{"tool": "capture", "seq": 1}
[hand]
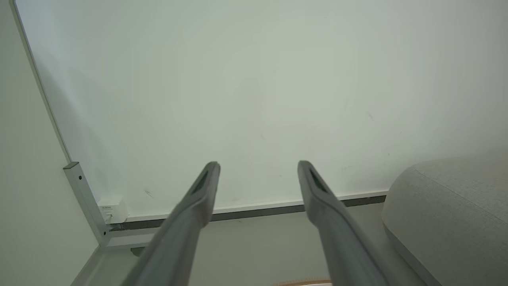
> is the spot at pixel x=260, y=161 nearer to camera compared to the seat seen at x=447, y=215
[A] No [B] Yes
A
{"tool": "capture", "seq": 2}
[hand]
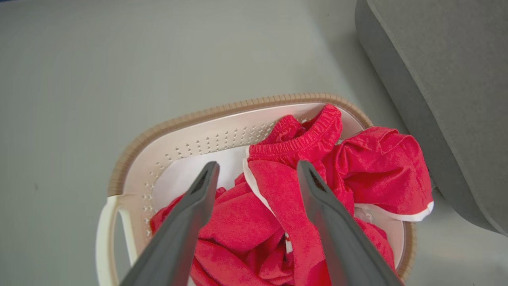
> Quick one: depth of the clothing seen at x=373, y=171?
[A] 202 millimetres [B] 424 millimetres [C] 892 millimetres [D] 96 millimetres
A
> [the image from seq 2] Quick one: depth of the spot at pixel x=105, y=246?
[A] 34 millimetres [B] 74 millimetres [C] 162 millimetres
C
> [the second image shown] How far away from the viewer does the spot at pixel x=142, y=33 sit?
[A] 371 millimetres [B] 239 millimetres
A
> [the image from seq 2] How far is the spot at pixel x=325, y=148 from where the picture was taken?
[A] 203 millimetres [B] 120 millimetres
A
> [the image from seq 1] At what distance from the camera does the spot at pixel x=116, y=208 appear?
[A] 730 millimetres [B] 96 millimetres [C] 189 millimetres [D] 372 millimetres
A
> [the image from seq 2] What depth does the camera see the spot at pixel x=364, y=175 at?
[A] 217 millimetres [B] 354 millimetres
A
